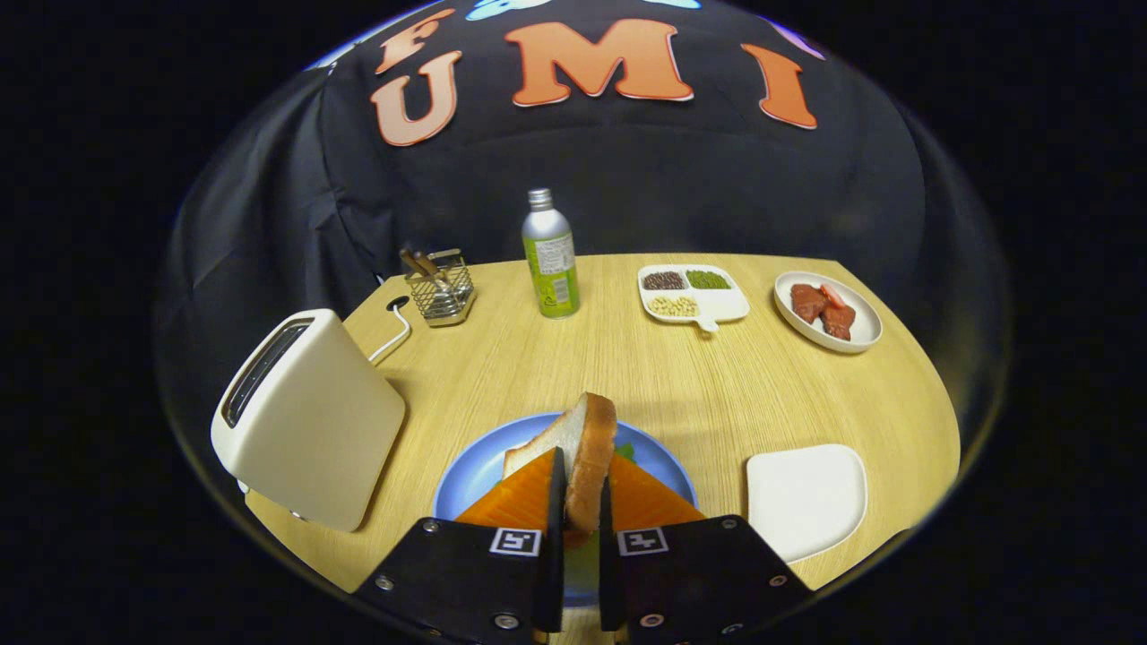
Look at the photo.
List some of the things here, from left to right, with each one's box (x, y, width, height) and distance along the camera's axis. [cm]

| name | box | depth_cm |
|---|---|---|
| metal wire basket | [405, 248, 71, 79] | 43.0 |
| blue plate | [433, 413, 262, 193] | 21.3 |
| green bottle | [522, 188, 58, 131] | 33.3 |
| white divided plate | [637, 264, 113, 68] | 38.3 |
| red meat piece | [791, 284, 37, 40] | 34.7 |

